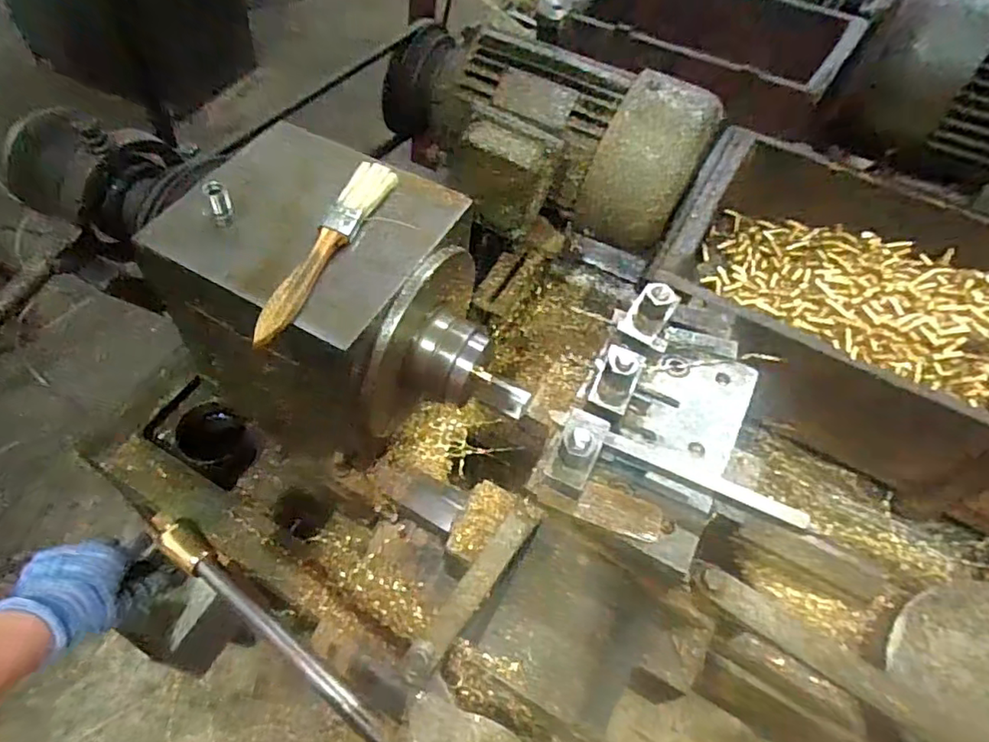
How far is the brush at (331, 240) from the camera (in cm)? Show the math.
Opposite edges: (388, 166), (252, 343)
Physical span across the view ~ 14.0 cm
Span in pixels = sqrt((388 - 252)**2 + (343 - 166)**2) = 223 px
Focal length ~ 600 px
Depth = focal length * physical span / span in pixels = 600 * 14.0 / 223 = 37.7 cm
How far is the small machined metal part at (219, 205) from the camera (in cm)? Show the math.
Opposite edges: (210, 179), (228, 225)
Physical span across the view ~ 3.2 cm
Span in pixels = sqrt((228 - 210)**2 + (225 - 179)**2) = 49 px
Depth = focal length * physical span / span in pixels = 600 * 3.2 / 49 = 39.2 cm
